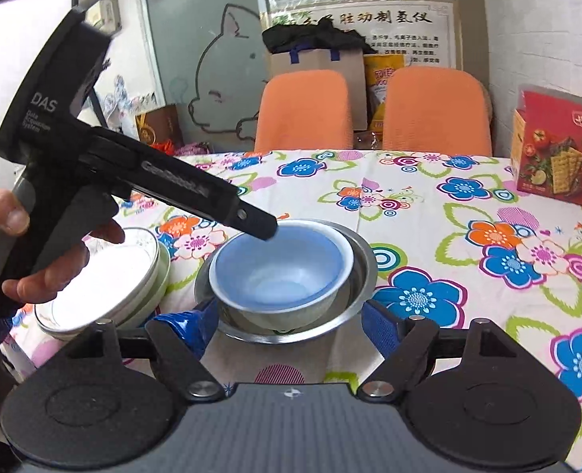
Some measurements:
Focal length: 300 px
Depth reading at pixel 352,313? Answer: Around 7.3 in.
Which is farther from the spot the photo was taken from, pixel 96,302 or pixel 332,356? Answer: Pixel 96,302.
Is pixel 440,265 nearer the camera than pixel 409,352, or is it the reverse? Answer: Pixel 409,352.
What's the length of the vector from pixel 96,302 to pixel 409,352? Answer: Around 13.2 in.
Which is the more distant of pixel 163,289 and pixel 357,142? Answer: Pixel 357,142.
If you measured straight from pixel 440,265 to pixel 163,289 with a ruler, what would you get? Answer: Around 11.0 in.
